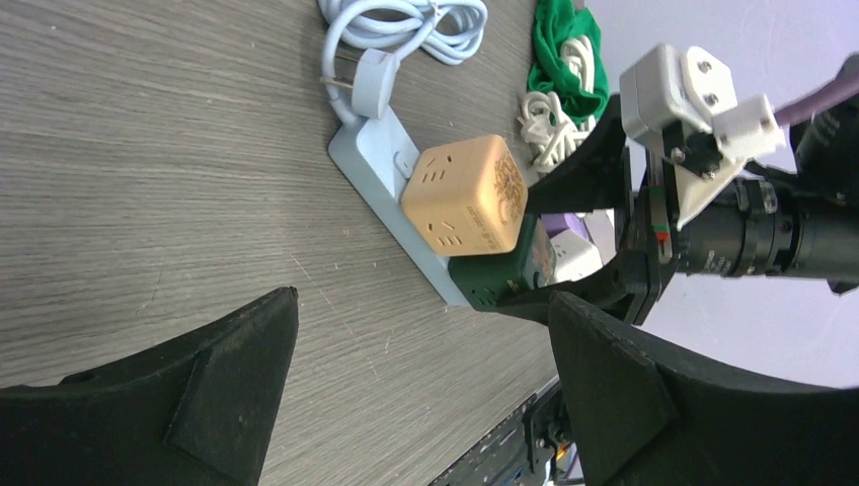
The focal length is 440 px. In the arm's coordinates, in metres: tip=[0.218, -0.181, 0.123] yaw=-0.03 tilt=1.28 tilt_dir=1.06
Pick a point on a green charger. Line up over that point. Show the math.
Green charger: at (490, 277)
Where the gripper would land: (232, 301)
Offset right in the image ~ 0.145 m
Offset up in the image ~ 0.017 m
Image right, in the arm's axes = (cos(yaw), sin(yaw)) = (cos(-0.03), sin(-0.03)) = (1.000, -0.030)
Image up, in the arm's axes = (-sin(yaw), cos(yaw)) = (0.030, 1.000)
Move = offset right * image right + offset up * image up = 0.145 * (1.000, -0.030) + 0.017 * (0.030, 1.000) = (0.146, 0.013) m
New position = tip + move = (0.218, -0.181) + (0.146, 0.013) = (0.364, -0.168) m
Length of the move = sqrt(0.146**2 + 0.013**2) = 0.147 m
Already lined up (within 0.02 m)? 0.147 >= 0.02, so no
